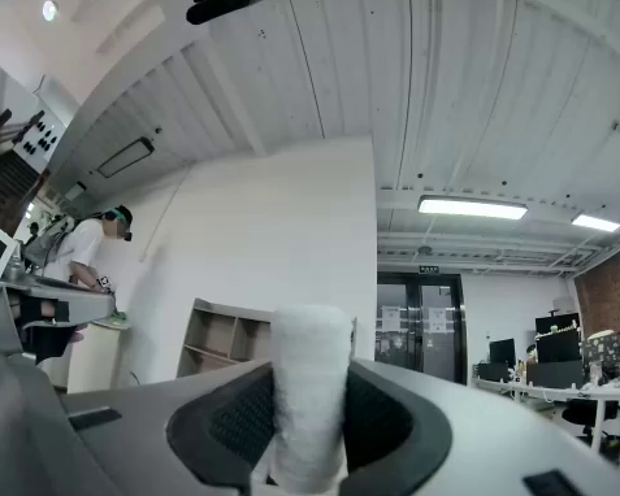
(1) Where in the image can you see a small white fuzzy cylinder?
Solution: (310, 387)
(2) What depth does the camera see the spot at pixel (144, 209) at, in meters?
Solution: Estimated at 1.90 m.
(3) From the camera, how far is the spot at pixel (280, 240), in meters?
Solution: Maybe 1.22 m.
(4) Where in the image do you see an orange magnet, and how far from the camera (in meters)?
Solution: This image doesn't seem to have an orange magnet in it.
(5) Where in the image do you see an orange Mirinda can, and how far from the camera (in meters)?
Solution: The camera can't see the orange Mirinda can from here.
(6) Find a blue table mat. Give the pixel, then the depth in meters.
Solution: I don't see a blue table mat.
